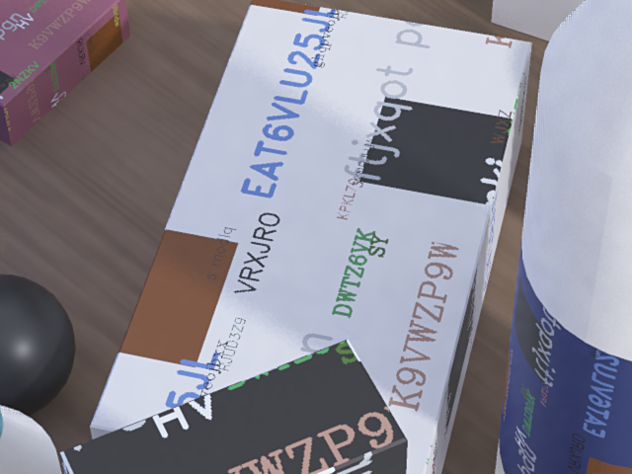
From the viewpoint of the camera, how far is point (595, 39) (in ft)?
1.728

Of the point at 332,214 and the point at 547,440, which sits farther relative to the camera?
the point at 332,214

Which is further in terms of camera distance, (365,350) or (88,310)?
(88,310)

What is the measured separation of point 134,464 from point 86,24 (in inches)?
14.55

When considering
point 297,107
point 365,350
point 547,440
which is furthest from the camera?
point 297,107

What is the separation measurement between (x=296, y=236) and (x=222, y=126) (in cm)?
6.3

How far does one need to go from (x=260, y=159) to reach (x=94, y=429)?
0.135 meters

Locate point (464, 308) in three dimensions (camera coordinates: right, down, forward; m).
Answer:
(0.055, 0.026, 0.708)

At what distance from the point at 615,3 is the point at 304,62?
0.278 meters

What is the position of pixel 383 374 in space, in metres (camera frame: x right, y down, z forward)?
(0.024, 0.049, 0.690)

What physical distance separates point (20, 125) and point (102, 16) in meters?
0.062

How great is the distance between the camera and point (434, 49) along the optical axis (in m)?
0.789

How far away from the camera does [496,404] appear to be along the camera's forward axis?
75.8 cm

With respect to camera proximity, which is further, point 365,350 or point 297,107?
point 297,107

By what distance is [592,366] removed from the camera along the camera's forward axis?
59.4 centimetres

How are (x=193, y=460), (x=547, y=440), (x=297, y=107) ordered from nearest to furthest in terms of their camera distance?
1. (x=193, y=460)
2. (x=547, y=440)
3. (x=297, y=107)

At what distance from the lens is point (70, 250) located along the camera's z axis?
80.9 centimetres

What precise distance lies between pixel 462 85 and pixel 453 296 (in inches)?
4.19

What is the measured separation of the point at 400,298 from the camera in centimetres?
71.1

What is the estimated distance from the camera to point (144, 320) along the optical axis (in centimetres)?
70.6

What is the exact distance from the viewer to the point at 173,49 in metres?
0.880

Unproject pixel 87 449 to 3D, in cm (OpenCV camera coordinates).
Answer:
(-6.2, 5.8, 52.5)

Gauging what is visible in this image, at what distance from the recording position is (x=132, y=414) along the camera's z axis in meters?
0.681
